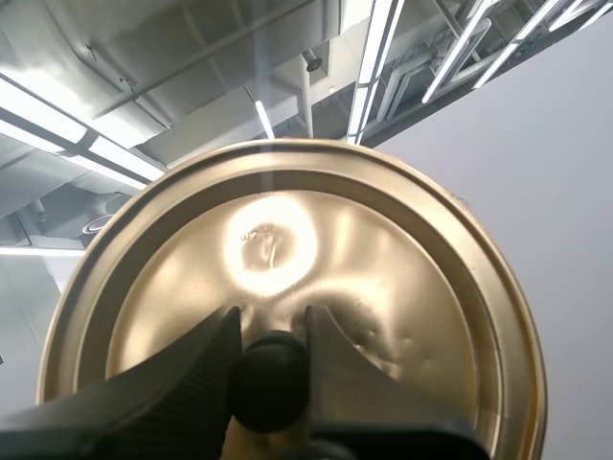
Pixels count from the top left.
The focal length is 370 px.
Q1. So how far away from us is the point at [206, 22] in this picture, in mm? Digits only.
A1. 1921

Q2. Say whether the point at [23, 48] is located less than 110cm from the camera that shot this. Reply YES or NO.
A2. NO.

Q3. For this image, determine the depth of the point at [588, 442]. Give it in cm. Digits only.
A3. 40.6

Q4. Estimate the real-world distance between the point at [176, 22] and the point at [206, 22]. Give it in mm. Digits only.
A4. 150

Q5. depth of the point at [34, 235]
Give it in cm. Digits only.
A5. 295.5

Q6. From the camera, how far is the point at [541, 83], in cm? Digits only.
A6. 54.3

